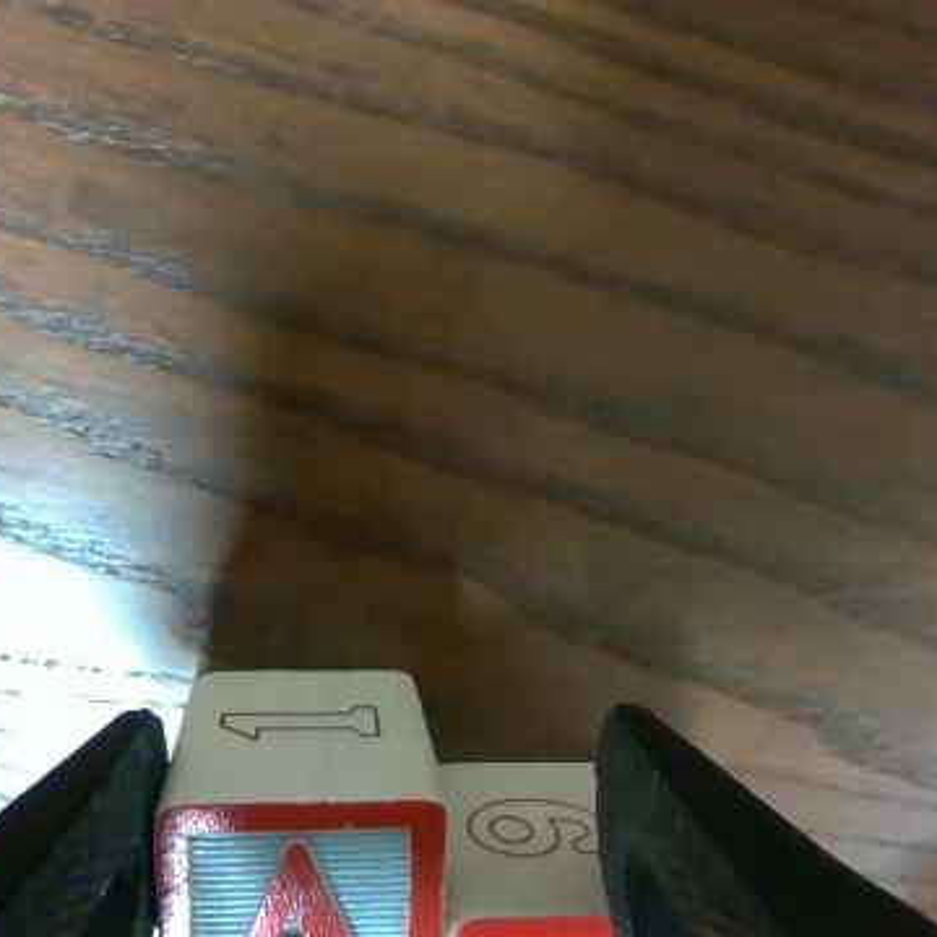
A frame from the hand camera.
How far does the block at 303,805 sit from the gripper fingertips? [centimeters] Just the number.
1

